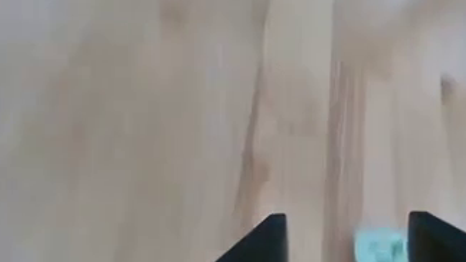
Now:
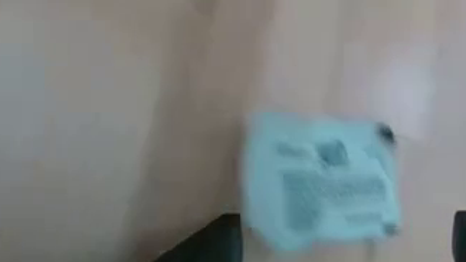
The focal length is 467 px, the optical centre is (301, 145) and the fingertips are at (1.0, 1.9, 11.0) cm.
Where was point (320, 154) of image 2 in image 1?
[393, 248]
